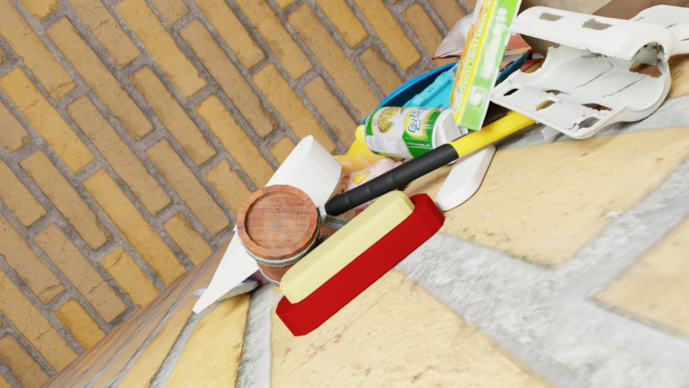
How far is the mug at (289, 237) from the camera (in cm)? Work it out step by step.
Opposite edges: (270, 282), (342, 217)
Actual span across the view ≈ 10.3 cm
Span in the image = √((342 − 270)² + (282 − 217)²) = 97 px
Focal length ≈ 490 px
Distance = focal length × actual span ÷ span in the image = 490 × 10.3 ÷ 97 = 52.0 cm
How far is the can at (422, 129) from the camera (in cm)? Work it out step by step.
Opposite edges: (365, 128), (467, 131)
Actual span across the view ≈ 13.0 cm
Span in the image = √((467 − 365)² + (131 − 128)²) = 102 px
Distance = focal length × actual span ÷ span in the image = 490 × 13.0 ÷ 102 = 62.5 cm
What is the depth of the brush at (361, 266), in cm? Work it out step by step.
Opposite edges: (284, 324), (435, 205)
Actual span across the view ≈ 17.5 cm
Span in the image = √((435 − 284)² + (324 − 205)²) = 192 px
Distance = focal length × actual span ÷ span in the image = 490 × 17.5 ÷ 192 = 44.7 cm
